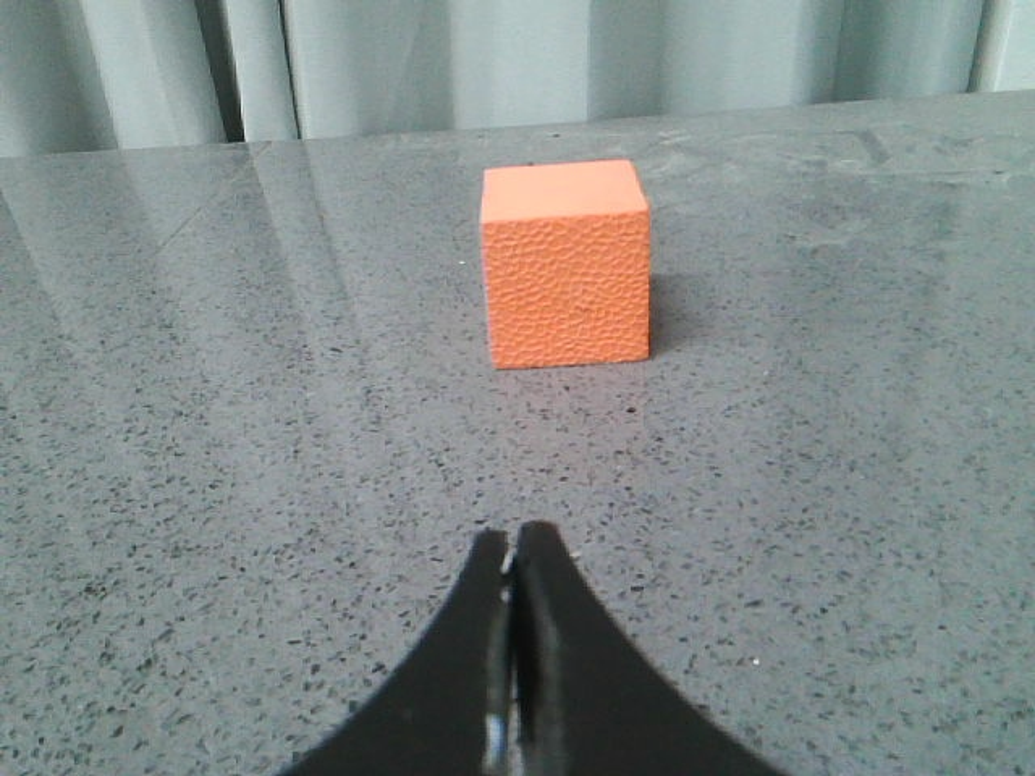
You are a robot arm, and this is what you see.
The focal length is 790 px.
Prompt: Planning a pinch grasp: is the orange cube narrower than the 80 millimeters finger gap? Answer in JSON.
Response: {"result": true}

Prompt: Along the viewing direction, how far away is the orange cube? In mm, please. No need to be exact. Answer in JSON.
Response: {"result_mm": 280}

